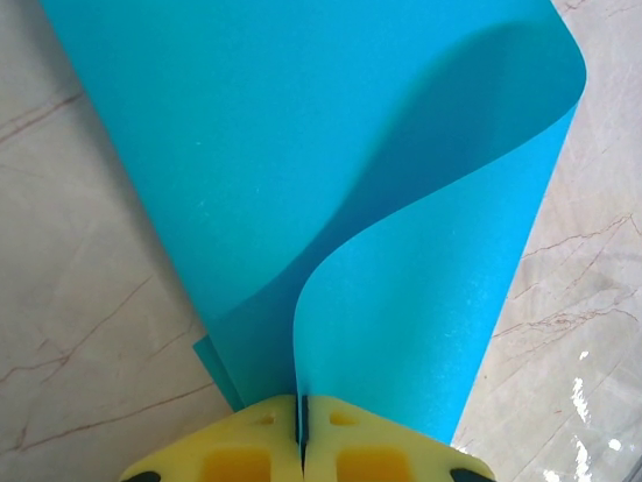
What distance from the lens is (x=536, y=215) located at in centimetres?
12.9

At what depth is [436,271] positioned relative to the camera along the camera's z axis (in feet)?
0.341

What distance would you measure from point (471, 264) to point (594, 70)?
71mm

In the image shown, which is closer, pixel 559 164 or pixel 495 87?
pixel 495 87

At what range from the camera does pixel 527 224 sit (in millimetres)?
125

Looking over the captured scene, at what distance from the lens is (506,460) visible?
159 mm

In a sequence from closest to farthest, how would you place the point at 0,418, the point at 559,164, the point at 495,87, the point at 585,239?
the point at 0,418 < the point at 495,87 < the point at 559,164 < the point at 585,239

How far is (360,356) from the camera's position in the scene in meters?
0.096

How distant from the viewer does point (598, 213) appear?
0.509ft

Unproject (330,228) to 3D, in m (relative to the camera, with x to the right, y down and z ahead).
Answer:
(0.002, -0.002, 0.085)

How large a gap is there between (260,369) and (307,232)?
0.088ft

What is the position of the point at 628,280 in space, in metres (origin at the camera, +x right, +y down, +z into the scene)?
(0.121, 0.015, 0.184)

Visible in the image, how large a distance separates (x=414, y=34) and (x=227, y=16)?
0.127ft

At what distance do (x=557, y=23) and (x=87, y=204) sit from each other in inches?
4.53

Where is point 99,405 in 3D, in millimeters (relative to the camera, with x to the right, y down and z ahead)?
(-35, 26, 69)

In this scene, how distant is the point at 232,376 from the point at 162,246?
28mm

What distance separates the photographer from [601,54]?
5.21 inches

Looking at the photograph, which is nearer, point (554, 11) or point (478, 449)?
point (554, 11)

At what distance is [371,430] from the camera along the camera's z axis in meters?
0.073

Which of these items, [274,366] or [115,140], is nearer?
[115,140]

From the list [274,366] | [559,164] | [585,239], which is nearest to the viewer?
[274,366]

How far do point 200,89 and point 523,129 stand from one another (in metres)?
0.086

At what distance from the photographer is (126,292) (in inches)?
2.66
